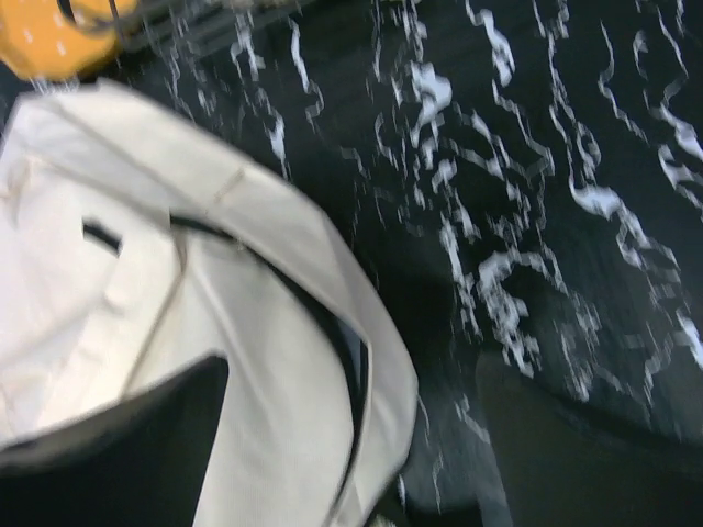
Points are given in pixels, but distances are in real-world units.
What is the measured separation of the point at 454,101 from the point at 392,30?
0.225 ft

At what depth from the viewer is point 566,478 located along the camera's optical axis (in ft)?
0.29

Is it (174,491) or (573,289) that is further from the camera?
(573,289)

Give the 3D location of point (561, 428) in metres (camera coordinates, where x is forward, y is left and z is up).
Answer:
(0.090, -0.043, -0.034)

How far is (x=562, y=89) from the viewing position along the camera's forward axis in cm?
27.6

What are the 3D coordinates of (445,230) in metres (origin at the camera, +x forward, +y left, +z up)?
(0.299, -0.062, 0.027)

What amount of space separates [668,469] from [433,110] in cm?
27.1

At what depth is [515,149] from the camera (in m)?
0.28

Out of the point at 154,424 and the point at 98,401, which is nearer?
the point at 154,424

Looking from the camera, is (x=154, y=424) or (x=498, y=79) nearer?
(x=154, y=424)

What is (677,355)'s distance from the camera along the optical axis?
269mm

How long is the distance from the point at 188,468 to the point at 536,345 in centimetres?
24.6

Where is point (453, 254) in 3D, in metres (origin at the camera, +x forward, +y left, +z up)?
(0.299, -0.067, 0.010)

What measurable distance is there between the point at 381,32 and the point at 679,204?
22.6 cm

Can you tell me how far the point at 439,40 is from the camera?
294 mm

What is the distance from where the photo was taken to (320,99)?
0.32m

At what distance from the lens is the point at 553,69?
0.28 metres

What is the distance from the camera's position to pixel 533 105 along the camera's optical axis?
281mm

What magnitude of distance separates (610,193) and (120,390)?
31.3 centimetres

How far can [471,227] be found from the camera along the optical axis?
0.966 ft

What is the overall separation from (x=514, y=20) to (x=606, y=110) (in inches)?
3.33
